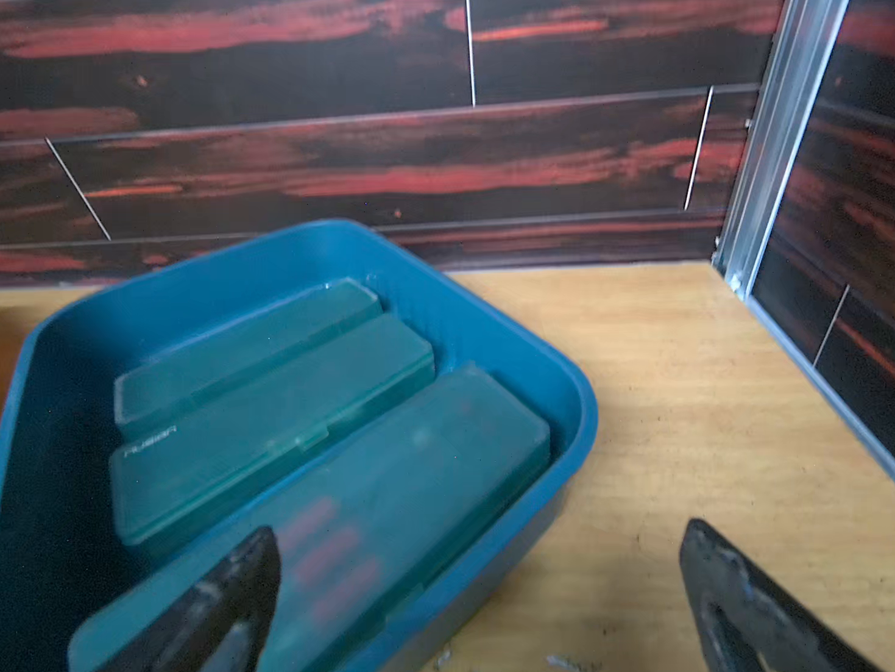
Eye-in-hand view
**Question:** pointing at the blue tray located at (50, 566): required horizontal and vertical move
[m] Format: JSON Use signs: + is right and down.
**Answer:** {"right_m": -0.186, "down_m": 0.082}

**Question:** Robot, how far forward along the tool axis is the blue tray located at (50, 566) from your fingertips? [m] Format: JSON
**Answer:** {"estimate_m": 0.048}

